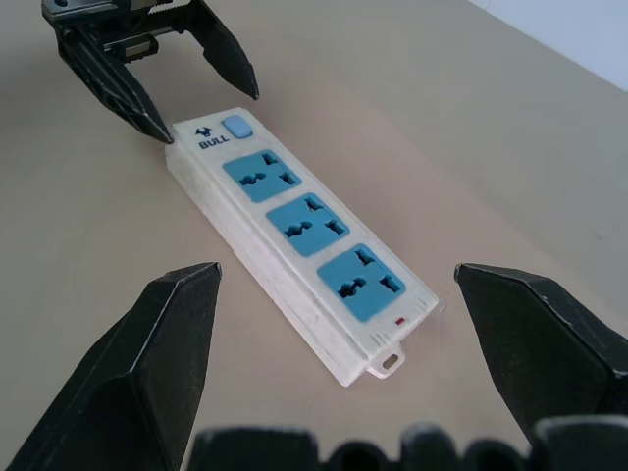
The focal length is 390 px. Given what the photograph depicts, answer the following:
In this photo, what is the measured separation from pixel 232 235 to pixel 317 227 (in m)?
0.051

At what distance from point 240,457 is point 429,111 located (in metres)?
0.374

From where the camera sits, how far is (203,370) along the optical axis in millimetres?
87

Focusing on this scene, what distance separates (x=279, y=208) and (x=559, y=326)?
0.161 m

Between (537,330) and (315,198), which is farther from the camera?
(315,198)

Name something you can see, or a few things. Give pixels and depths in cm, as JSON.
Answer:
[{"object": "whole strip", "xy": [294, 240], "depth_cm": 20.2}]

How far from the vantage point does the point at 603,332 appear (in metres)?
0.064

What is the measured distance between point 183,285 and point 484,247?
24.9 centimetres

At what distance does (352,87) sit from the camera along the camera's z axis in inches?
14.26

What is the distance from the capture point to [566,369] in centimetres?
6.5

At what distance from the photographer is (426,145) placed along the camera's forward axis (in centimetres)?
33.4

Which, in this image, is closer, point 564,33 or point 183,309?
point 183,309

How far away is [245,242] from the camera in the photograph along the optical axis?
21.4cm

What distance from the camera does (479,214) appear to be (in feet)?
0.972

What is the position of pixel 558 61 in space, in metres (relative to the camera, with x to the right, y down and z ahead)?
(0.328, -0.229, 0.501)

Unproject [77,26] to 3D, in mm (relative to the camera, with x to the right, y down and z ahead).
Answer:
(-126, -113, 207)

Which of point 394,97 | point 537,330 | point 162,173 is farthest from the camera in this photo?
point 394,97

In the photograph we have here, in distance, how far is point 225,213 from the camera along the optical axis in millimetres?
219
